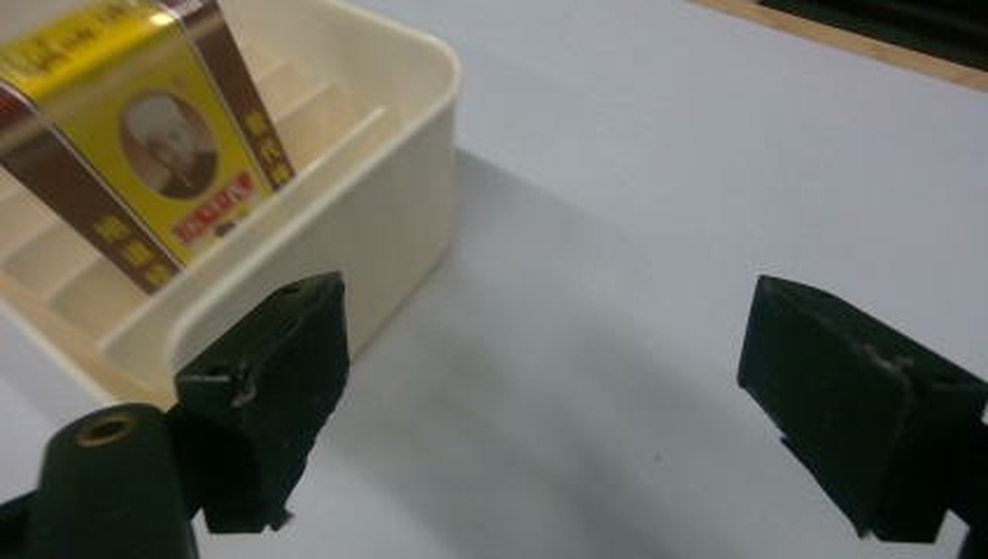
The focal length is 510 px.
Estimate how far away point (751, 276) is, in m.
0.223
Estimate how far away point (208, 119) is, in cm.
13.5
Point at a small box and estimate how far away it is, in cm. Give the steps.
Position in the image: (143, 145)
Opposite edges: (33, 190), (253, 83)
Apparent size = √((253 − 33)² + (190 − 83)²) = 245 px
True size ≈ 5.7 cm
Depth = focal length × true size / apparent size = 510 × 5.7 / 245 = 11.9 cm
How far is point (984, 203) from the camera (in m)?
0.243
